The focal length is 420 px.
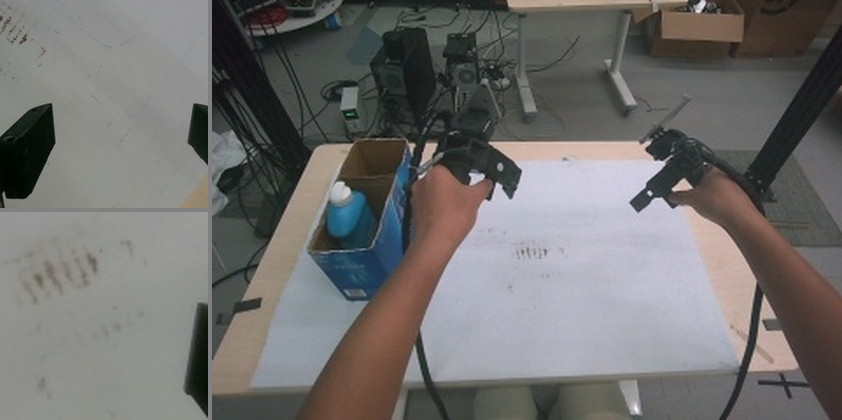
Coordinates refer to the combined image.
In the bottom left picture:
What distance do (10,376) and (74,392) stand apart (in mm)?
51

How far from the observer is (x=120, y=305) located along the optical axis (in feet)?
1.122

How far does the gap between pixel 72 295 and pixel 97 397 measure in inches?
3.21

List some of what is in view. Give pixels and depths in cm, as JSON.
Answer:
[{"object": "smudges", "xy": [60, 272], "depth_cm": 32.8}]

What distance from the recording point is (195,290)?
364 mm

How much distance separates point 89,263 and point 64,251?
0.072 feet

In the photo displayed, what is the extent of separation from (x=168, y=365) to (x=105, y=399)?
59 mm

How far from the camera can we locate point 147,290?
0.350 m

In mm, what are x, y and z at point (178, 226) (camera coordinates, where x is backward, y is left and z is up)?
(-362, -58, 73)

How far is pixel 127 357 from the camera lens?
34.2 cm

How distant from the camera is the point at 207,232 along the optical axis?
37.0 cm

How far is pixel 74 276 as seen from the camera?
0.331 m

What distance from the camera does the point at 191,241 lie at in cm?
36.5

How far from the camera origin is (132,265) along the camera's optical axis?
0.347m

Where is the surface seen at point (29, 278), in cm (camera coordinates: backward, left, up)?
(-31.9, 5.7, 2.9)
